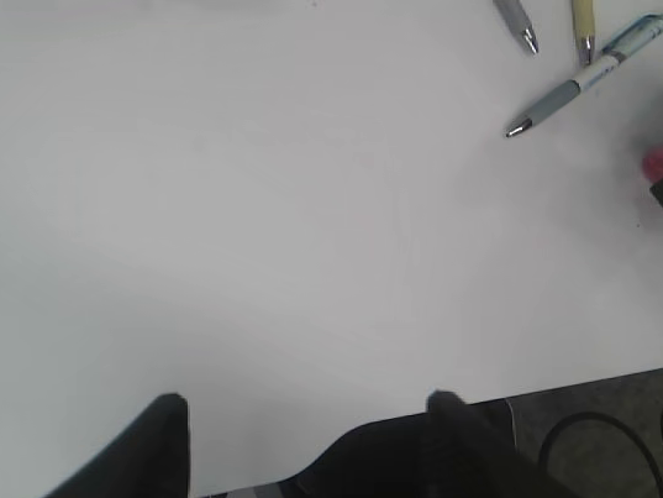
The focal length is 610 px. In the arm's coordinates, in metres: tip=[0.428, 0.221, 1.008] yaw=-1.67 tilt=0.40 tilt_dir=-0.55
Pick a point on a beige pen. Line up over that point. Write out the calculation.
Beige pen: at (587, 19)
Spot straight below the gripper: (227, 324)
Gap right in the picture: about 0.226 m
Gap up in the picture: about 0.195 m
Picture right, in the arm's axes = (cos(yaw), sin(yaw)) = (cos(-1.67), sin(-1.67)) = (-0.099, -0.995)
Picture up, in the arm's axes = (-sin(yaw), cos(yaw)) = (0.995, -0.099)
Move = gap right * picture right + gap up * picture up = 0.226 * (-0.099, -0.995) + 0.195 * (0.995, -0.099) = (0.172, -0.244) m
Goal = tip + move = (0.428, 0.221) + (0.172, -0.244) = (0.600, -0.023) m
Length of the move = sqrt(0.172^2 + (-0.244)^2) = 0.299 m
Already lined up (within 0.02 m)? 0.299 >= 0.02, so no
